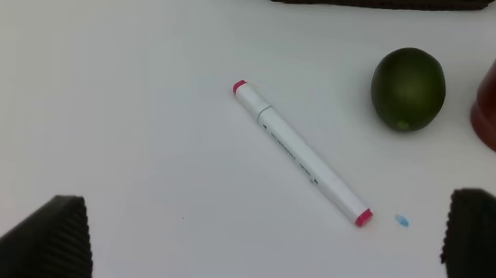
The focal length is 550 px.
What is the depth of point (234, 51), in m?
0.520
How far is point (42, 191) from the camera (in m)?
0.411
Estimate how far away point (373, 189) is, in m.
0.444
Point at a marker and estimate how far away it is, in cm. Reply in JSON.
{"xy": [321, 174], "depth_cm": 43.2}
